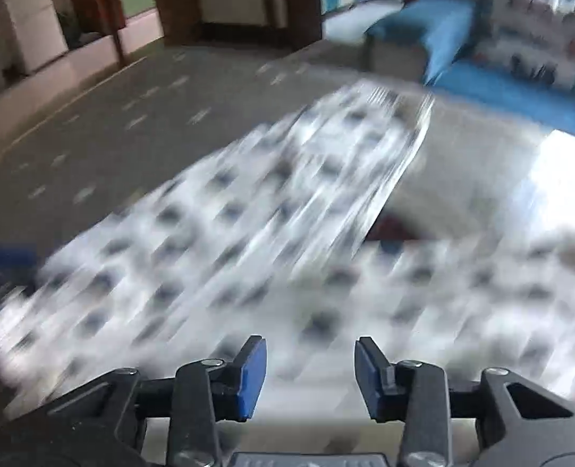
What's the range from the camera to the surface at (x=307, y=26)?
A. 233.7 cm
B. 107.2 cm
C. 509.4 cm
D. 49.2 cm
A

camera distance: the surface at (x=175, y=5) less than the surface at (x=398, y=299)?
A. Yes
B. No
B

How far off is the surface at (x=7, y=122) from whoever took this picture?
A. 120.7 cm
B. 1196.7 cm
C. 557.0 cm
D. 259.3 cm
D

